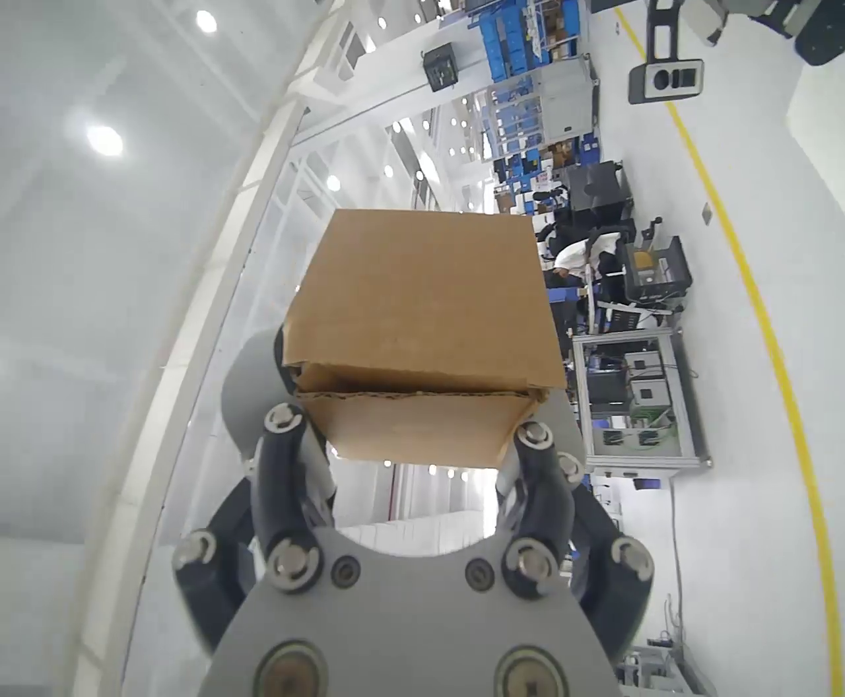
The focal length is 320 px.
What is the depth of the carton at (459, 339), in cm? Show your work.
True size ~ 7.8 cm
Edge pixels: (283, 334), (557, 343)
Apparent size = sqrt((557 - 283)**2 + (343 - 334)**2) = 274 px
Depth = focal length * true size / apparent size = 320 * 7.8 / 274 = 9.1 cm
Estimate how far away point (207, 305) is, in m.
4.38
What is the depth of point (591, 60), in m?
4.54
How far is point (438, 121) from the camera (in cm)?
736.4
